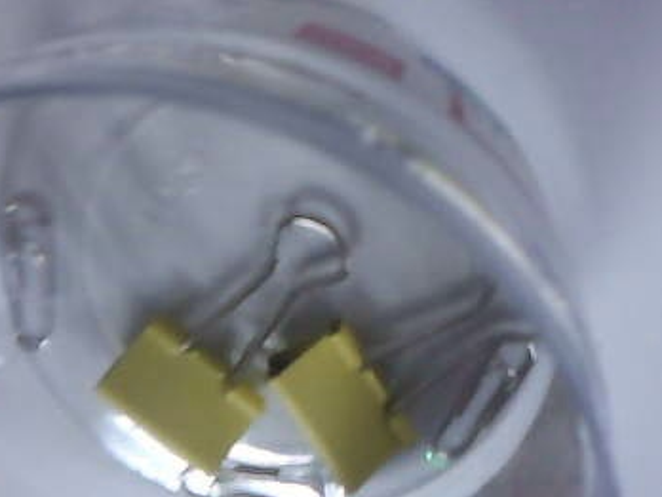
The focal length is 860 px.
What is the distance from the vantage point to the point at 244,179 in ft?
0.48

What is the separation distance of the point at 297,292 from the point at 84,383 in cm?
4.7

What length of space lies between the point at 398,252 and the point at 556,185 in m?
0.03

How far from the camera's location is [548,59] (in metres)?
0.13

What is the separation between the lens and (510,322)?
150 mm

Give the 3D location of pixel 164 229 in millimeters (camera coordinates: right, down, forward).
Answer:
(-29, -3, 151)

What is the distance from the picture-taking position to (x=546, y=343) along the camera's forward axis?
149 millimetres

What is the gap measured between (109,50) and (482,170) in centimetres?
6.3

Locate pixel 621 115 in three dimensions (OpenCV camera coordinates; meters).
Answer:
(0.046, -0.021, 0.135)

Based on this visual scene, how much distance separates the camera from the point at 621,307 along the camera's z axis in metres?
0.15

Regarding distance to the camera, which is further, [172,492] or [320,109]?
[172,492]

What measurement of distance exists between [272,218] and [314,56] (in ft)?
0.10

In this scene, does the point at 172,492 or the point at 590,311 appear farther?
the point at 172,492

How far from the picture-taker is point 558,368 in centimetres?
15.1

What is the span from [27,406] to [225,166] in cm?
6.5

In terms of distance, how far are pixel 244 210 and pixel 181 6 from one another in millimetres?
34

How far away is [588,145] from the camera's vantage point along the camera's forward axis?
0.14 meters

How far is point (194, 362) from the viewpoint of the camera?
0.15m

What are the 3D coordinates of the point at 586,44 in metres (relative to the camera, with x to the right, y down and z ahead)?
(0.039, -0.031, 0.131)

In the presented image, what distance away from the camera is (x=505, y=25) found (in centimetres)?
13.2
